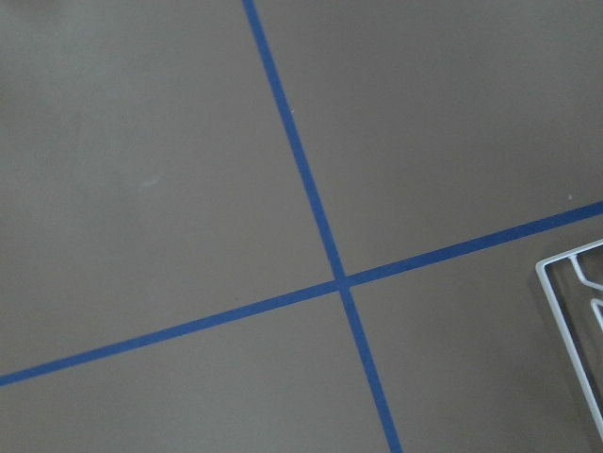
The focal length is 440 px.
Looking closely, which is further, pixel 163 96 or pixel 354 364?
pixel 163 96

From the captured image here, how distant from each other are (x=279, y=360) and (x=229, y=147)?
201 millimetres

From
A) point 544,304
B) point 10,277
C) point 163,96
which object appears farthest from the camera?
point 10,277

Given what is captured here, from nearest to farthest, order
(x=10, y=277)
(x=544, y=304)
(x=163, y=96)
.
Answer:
(x=544, y=304)
(x=163, y=96)
(x=10, y=277)

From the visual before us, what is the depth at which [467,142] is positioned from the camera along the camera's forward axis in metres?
0.370

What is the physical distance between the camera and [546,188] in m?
0.360

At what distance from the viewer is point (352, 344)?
387 mm

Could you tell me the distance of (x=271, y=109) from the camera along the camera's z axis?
398mm

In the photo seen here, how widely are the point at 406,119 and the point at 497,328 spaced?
0.634ft

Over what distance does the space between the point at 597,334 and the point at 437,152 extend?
0.196m

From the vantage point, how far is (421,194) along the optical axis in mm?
376

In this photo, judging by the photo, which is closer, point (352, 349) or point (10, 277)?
point (352, 349)

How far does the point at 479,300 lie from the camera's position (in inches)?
14.51

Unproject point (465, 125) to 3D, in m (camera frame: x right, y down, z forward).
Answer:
(0.139, -0.086, 0.370)

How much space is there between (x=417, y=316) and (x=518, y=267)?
0.302ft

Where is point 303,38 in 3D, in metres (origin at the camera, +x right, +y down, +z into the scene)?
(0.002, -0.171, 0.393)

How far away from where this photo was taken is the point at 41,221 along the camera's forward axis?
0.439 meters

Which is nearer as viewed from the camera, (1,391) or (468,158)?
(468,158)

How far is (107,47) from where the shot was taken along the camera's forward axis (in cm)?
42.5

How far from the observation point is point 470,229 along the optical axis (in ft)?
1.213

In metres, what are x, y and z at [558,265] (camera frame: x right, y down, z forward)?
(0.210, 0.030, 0.357)

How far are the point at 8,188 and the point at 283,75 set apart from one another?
0.994 feet

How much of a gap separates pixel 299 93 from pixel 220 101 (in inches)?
2.94
